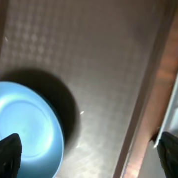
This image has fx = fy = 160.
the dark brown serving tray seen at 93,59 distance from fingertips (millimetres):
205
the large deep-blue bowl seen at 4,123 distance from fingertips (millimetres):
286
